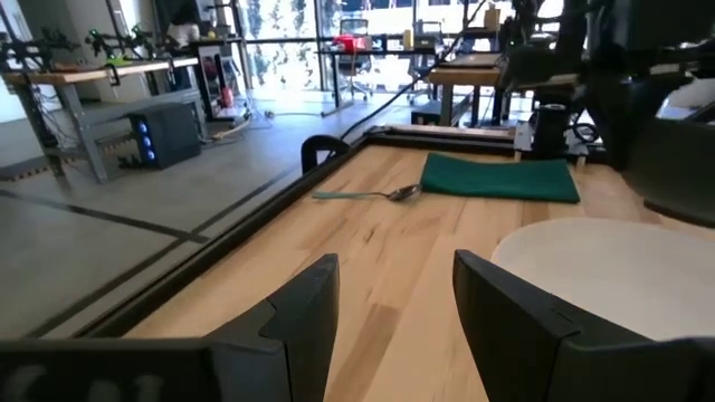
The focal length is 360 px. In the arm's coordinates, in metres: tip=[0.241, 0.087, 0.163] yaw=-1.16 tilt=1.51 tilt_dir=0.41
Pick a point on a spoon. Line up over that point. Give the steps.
Spoon: at (403, 193)
Going straight down, the gripper lands: below the picture
Gap right in the picture ≈ 0.049 m
Gap up in the picture ≈ 0.418 m
Picture right, in the arm's axes = (cos(yaw), sin(yaw)) = (cos(-1.16), sin(-1.16)) = (0.399, -0.917)
Picture up, in the arm's axes = (-sin(yaw), cos(yaw)) = (0.917, 0.399)
Move = gap right * picture right + gap up * picture up = 0.049 * (0.399, -0.917) + 0.418 * (0.917, 0.399) = (0.403, 0.122) m
New position = tip + move = (0.241, 0.087) + (0.403, 0.122) = (0.644, 0.209) m
Distance to move = sqrt(0.403^2 + 0.122^2) = 0.421 m
Already lined up (within 0.02 m)? 0.421 >= 0.02, so no
